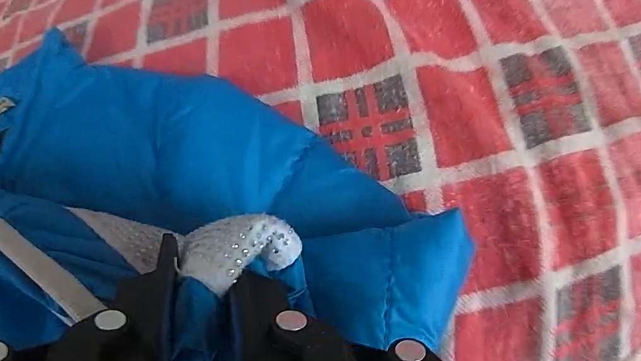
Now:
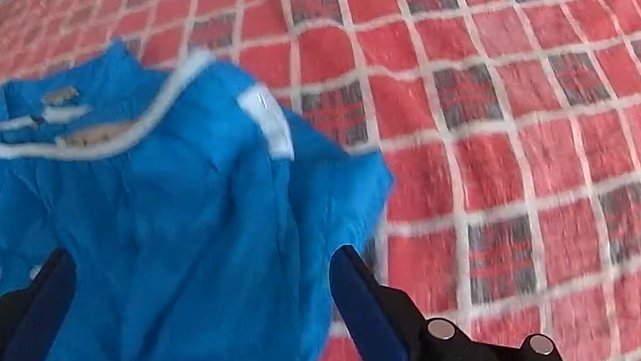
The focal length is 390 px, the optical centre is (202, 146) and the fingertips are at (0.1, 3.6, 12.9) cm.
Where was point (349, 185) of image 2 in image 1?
[416, 274]
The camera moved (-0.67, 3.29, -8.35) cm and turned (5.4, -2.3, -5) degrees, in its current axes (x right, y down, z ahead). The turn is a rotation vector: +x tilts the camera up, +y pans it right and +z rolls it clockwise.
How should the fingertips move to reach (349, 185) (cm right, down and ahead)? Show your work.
Same point in image 1: (416, 274)
Lens distortion: too large to triangulate
Estimated depth ≈ 16.4 cm
Right of the camera ≈ 6.5 cm
Down from the camera ≈ 1.8 cm
Offset = (right, down, depth) - fingertips = (6.5, 1.8, 16.4) - (0.1, 3.6, 12.9) = (6.4, -1.8, 3.5) cm
If I closed now, would that point be between the fingertips? no
